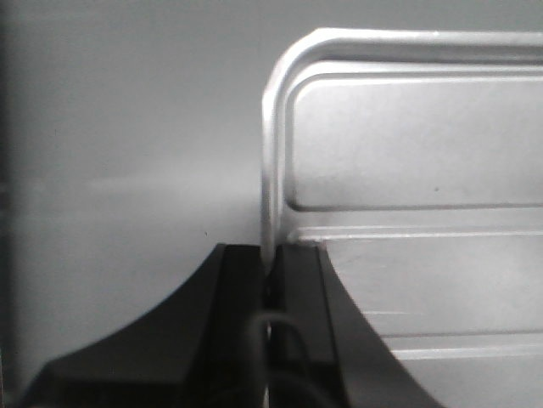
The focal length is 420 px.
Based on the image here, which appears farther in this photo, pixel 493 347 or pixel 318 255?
pixel 493 347

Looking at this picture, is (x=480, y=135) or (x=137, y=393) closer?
(x=137, y=393)

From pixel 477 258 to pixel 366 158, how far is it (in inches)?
2.10

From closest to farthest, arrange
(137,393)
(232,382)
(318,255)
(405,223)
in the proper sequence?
(137,393)
(232,382)
(318,255)
(405,223)

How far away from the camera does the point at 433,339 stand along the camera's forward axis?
14.9 centimetres

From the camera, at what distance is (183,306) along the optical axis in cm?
8.2

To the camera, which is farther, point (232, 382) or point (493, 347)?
point (493, 347)

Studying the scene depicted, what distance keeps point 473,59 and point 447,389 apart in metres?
0.12

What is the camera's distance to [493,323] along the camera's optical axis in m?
0.15

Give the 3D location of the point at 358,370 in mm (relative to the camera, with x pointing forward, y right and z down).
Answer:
(65, 15, 29)

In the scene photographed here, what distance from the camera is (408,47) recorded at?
12.3 cm

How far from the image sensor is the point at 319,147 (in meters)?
0.13

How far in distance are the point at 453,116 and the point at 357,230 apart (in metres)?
0.05

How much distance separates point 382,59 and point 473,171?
4.8 centimetres

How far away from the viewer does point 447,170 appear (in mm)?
137

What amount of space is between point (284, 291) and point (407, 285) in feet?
0.23

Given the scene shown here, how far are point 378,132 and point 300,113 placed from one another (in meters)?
0.03

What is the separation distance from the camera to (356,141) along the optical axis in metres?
0.13

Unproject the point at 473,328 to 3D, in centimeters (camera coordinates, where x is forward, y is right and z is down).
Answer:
(14.9, 7.5, 5.1)

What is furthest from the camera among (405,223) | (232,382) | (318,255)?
(405,223)

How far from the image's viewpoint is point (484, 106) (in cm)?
13.3

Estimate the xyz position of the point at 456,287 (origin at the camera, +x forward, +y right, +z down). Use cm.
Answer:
(14.6, 6.8, 3.6)

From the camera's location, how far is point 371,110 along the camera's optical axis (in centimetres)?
13.2
